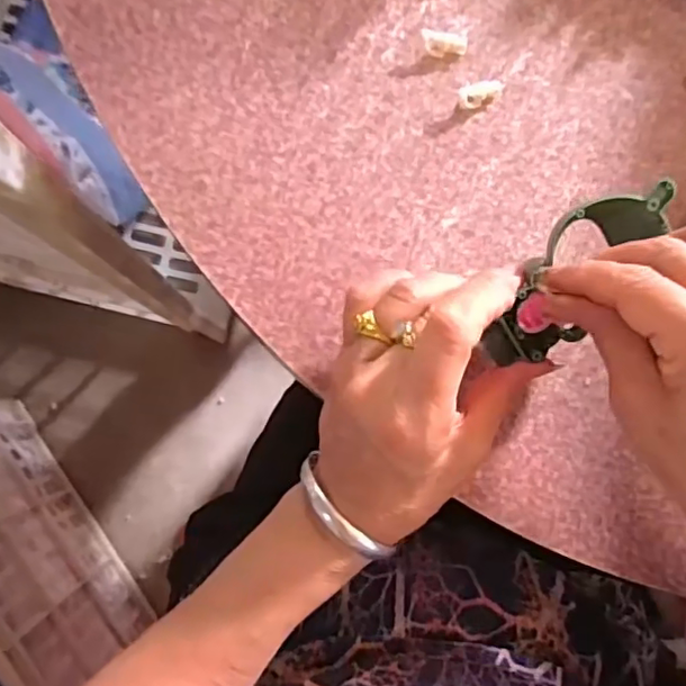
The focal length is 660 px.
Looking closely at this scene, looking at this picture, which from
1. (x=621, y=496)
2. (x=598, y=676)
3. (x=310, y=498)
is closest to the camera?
(x=310, y=498)

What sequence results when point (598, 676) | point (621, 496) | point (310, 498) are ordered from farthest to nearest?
point (598, 676)
point (621, 496)
point (310, 498)

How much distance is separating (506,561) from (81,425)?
815 mm

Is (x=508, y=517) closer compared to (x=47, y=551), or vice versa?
(x=508, y=517)

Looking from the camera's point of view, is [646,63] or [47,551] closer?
[646,63]

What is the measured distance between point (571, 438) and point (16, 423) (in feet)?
2.922

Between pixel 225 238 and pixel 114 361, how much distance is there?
784mm

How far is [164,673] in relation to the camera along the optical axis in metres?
0.291

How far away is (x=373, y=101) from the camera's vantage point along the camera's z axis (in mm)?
332

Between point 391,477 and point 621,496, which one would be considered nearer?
point 391,477

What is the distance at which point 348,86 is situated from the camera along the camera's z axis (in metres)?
0.331

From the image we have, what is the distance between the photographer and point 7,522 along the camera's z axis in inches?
31.42

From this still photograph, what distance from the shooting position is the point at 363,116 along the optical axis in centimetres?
33.0

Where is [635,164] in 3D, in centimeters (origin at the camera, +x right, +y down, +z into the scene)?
(15.5, -9.4, 34.2)

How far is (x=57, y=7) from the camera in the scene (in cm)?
32.2

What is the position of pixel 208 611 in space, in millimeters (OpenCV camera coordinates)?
(-60, 120, 295)

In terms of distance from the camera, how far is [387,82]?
333mm

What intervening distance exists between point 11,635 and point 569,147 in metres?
0.658

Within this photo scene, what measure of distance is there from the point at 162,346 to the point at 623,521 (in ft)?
2.741

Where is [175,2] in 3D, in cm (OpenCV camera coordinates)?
(-7.7, -15.8, 32.8)

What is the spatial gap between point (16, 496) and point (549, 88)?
809mm

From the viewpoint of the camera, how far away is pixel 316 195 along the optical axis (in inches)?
12.83

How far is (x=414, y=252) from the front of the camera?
0.327 meters
